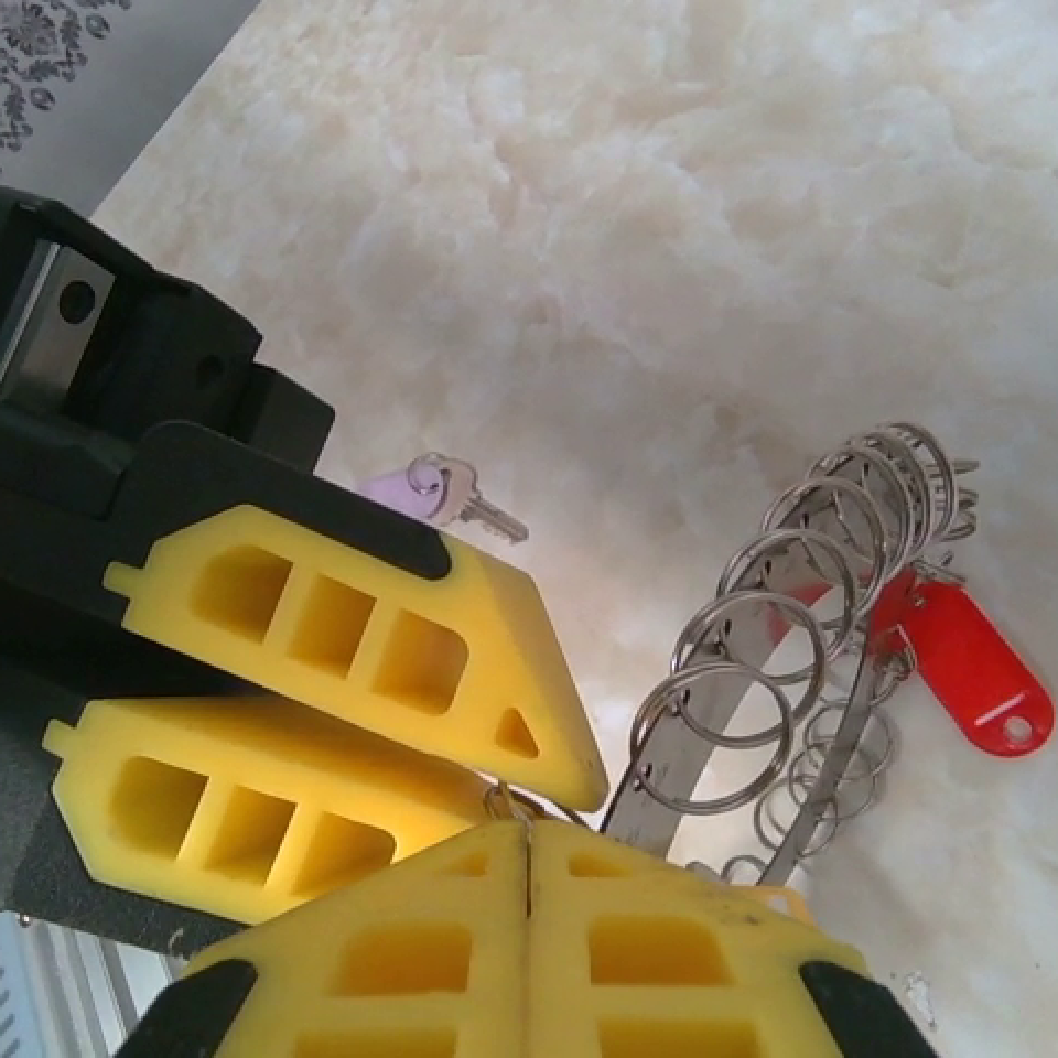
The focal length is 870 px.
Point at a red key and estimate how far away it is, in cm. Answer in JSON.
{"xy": [968, 653], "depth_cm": 21.8}
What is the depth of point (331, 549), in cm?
10.6
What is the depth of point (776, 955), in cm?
6.3
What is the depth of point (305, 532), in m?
0.106
